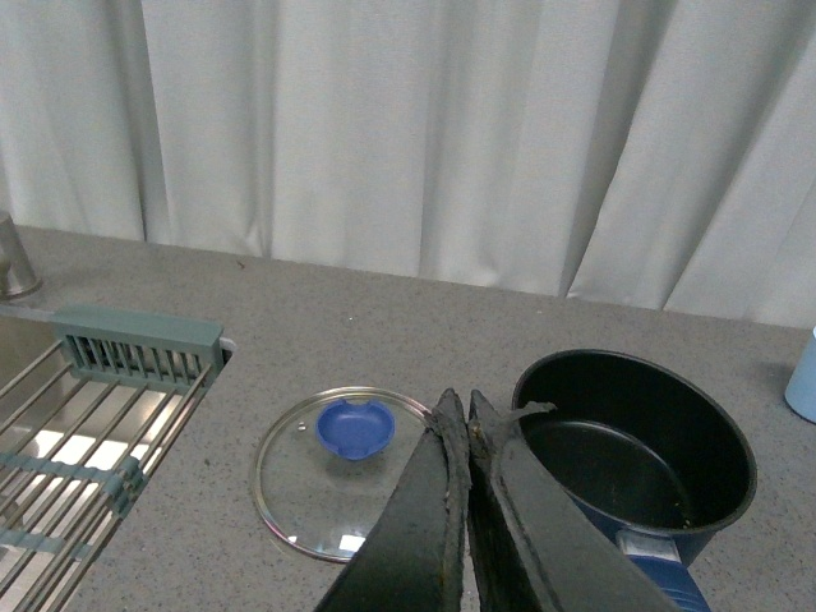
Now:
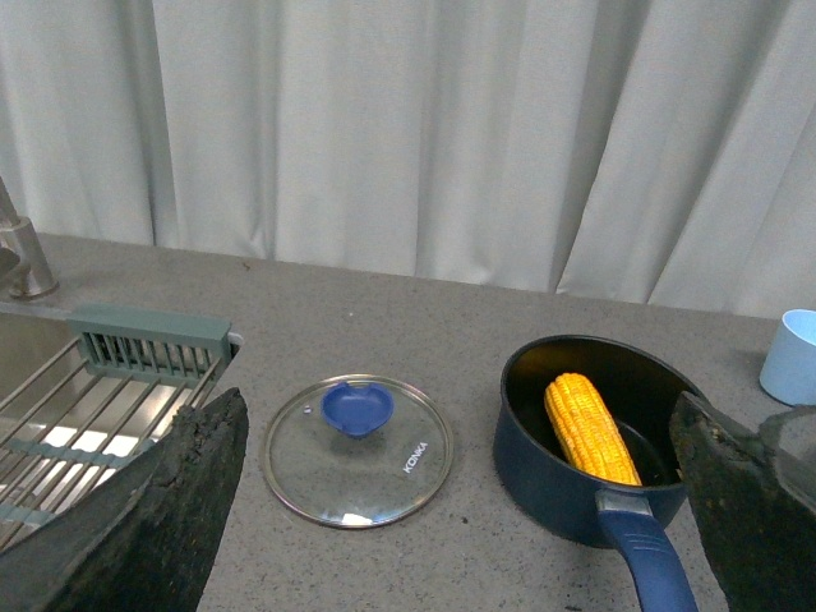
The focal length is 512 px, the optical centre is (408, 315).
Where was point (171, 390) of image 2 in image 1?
[161, 395]
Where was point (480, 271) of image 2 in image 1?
[487, 273]
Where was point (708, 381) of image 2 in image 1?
[729, 396]
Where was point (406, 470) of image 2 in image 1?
hidden
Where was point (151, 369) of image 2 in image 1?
[139, 374]
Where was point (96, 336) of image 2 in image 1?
[80, 339]
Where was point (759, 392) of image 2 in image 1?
[784, 410]
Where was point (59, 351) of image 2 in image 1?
[42, 354]
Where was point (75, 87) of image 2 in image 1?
[58, 72]
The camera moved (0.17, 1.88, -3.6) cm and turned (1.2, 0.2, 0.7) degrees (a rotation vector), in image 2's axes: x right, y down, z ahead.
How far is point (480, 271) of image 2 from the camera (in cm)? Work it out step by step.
Match in image 1: (487, 273)
Lens distortion: small
Corrected for the turn = (487, 273) rotated by (-1.2, -0.2, -0.7) degrees = (485, 283)
Parallax in y = 283 - 271 = 12 px
Pixels from centre = 283 - 315 = -32 px
Depth = (focal length * move down - pixels from centre * move ahead) / parallax = (512 * 1.88 - (-32) * (-3.6)) / 12 = (962.56 - 115.2) / 12 = 847.36 / 12 = 70.6 cm
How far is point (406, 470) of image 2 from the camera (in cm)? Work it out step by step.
Match in image 1: hidden, so can't triangulate
Estimated depth ~ 43.5 cm
